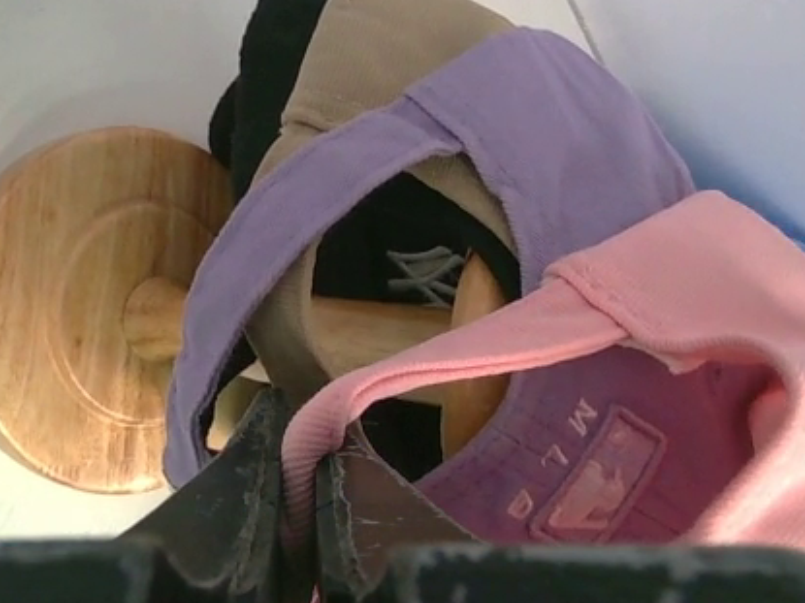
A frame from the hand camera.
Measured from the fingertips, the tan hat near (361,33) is 10 cm away.
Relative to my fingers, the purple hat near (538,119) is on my right.
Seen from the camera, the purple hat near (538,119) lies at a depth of 18 cm.
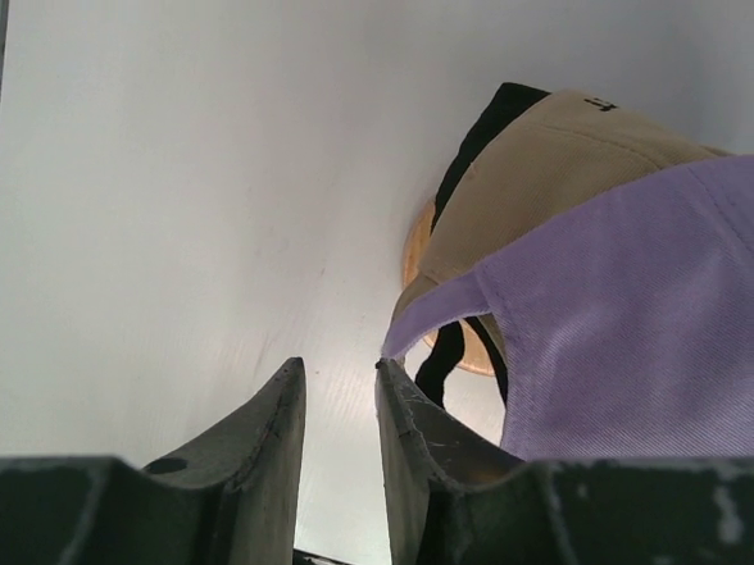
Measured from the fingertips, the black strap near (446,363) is 7 cm away.
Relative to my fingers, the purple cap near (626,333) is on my right.
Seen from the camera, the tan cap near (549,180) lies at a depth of 17 cm.
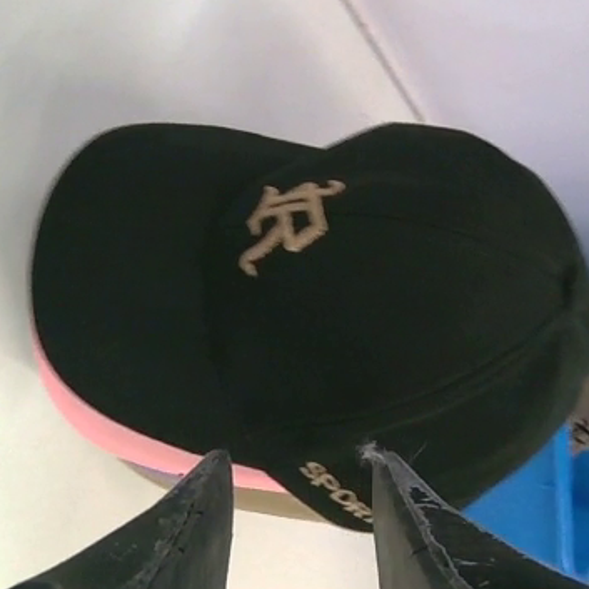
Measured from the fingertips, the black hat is 11 cm away.
